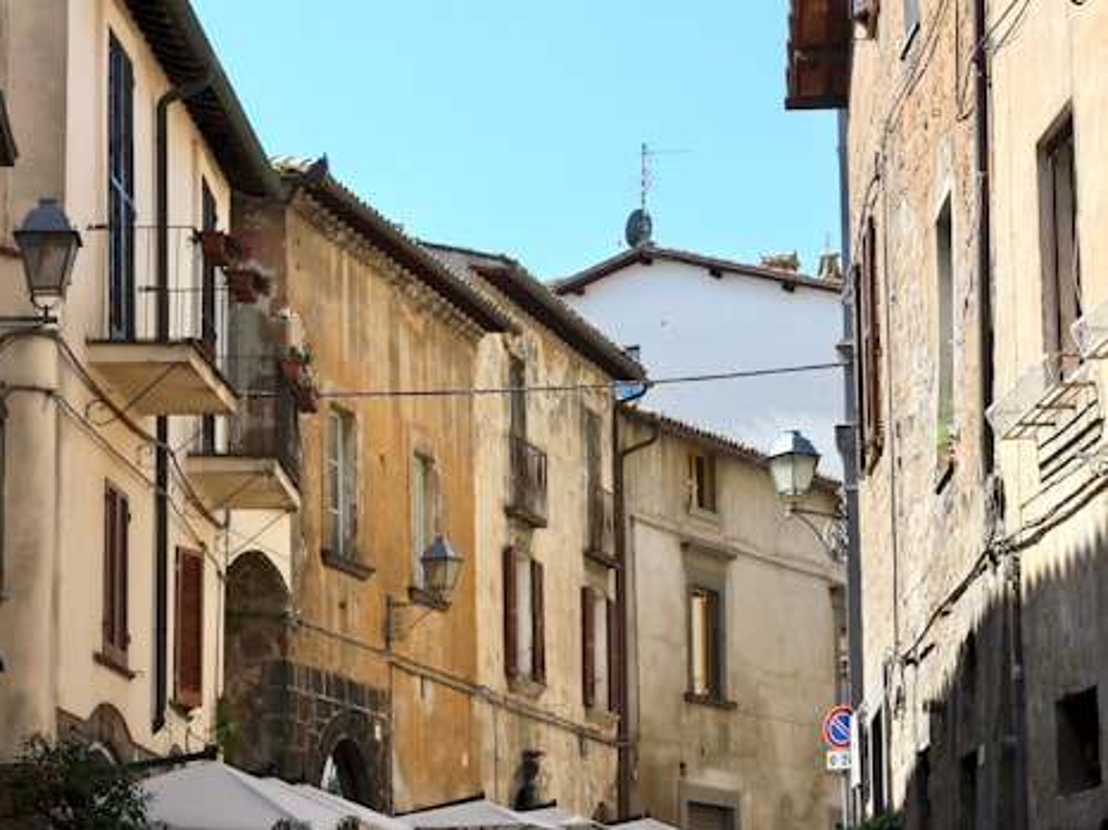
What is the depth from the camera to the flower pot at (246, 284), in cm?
2221.9
